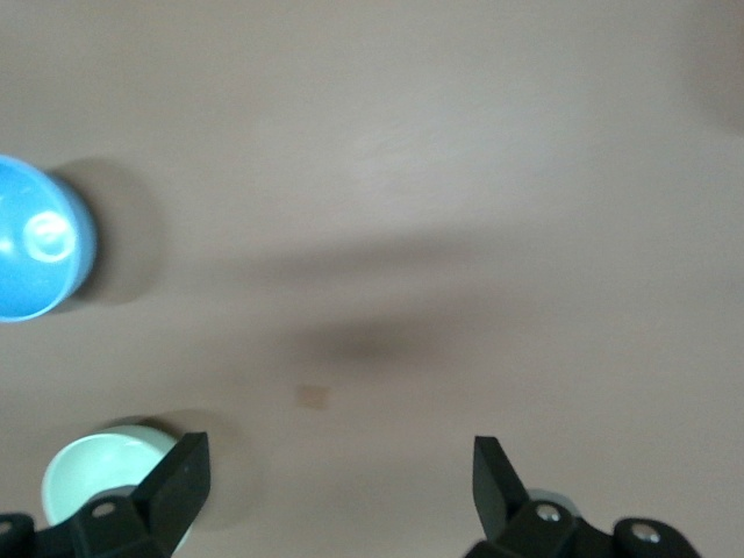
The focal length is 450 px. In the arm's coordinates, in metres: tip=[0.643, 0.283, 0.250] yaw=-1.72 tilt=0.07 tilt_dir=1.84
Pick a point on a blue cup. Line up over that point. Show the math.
Blue cup: pixel (48, 229)
Going straight down, the gripper lands at: (377, 307)
Gap right in the picture ≈ -0.292 m
Gap up in the picture ≈ 0.075 m
Picture right, in the arm's axes = (cos(yaw), sin(yaw)) = (cos(-1.72), sin(-1.72)) = (-0.149, -0.989)
Picture up, in the arm's axes = (-sin(yaw), cos(yaw)) = (0.989, -0.149)
Move = gap right * picture right + gap up * picture up = -0.292 * (-0.149, -0.989) + 0.075 * (0.989, -0.149) = (0.118, 0.278) m
Target = tip + move = (0.643, 0.283) + (0.118, 0.278) = (0.761, 0.561) m
Length of the move = sqrt(0.118^2 + 0.278^2) = 0.302 m
Lined up before the move (within 0.02 m)? 0.302 >= 0.02, so no
